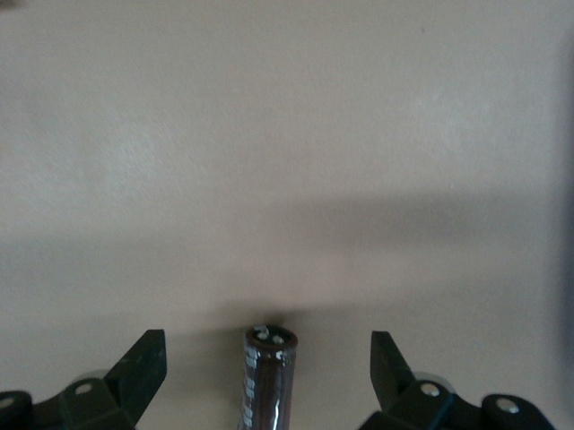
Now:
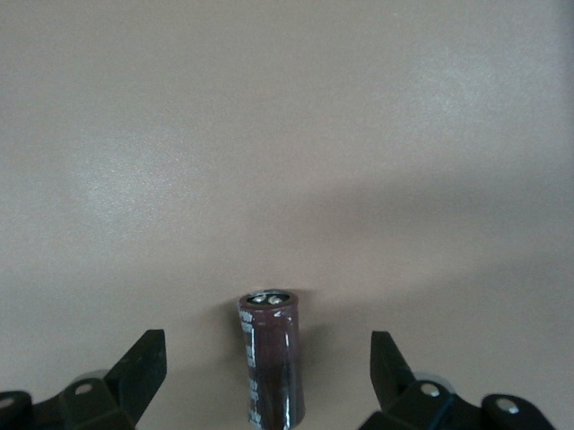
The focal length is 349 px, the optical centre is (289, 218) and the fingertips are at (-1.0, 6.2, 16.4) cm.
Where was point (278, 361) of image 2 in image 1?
[274, 395]
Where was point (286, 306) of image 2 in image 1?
[287, 348]
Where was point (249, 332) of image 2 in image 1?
[252, 367]
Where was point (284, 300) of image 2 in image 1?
[286, 341]
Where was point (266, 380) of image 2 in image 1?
[261, 410]
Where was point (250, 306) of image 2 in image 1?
[256, 344]
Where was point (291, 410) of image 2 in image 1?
[278, 428]
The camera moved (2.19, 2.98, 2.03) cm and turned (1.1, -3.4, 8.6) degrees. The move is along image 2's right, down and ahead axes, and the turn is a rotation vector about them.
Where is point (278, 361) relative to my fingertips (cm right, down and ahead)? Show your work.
Same point in image 1: (274, 395)
Lens distortion: small
Corrected for the turn = (274, 395) rotated by (-1.1, 3.4, -8.6) degrees = (322, 402)
Parallax in x = 322 − 278 = 44 px
Pixels from centre = 322 − 289 = 33 px
Depth = (focal length × move right − pixels from centre × move ahead) ÷ parallax = (349 × 2.19 − 33 × 2.03) ÷ 44 = (764.31 − 66.99) ÷ 44 = 697.32 ÷ 44 = 15.8 cm
Right of the camera = (x − centre x) × depth ÷ focal length = (278 − 289) × 15.8 ÷ 349 = -0.5 cm
Down from the camera = (y − centre y) × depth ÷ focal length = (361 − 218) × 15.8 ÷ 349 = 6.5 cm
From the fingertips = (right, down, depth) − fingertips = (-0.5, 6.5, 15.8) − (-1.0, 6.2, 16.4) = (0.5, 0.3, -0.6) cm
If I closed now, would that point be between the fingertips? yes
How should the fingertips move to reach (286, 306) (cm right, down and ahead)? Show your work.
Same point in image 1: (287, 348)
Lens distortion: small
Corrected for the turn = (287, 348) rotated by (-1.1, 3.4, -8.6) degrees = (328, 353)
Parallax in y = 353 − 306 = 47 px
Pixels from centre = 353 − 218 = 135 px
Depth = (focal length × move down − pixels from centre × move ahead) ÷ parallax = (349 × 2.98 − 135 × 2.03) ÷ 47 = (1040.02 − 274.05) ÷ 47 = 765.97 ÷ 47 = 16.3 cm
Right of the camera = (x − centre x) × depth ÷ focal length = (286 − 289) × 16.3 ÷ 349 = -0.1 cm
Down from the camera = (y − centre y) × depth ÷ focal length = (306 − 218) × 16.3 ÷ 349 = 4.1 cm
From the fingertips = (right, down, depth) − fingertips = (-0.1, 4.1, 16.3) − (-1.0, 6.2, 16.4) = (0.9, -2.1, -0.1) cm
If I closed now, would that point be between the fingertips? no
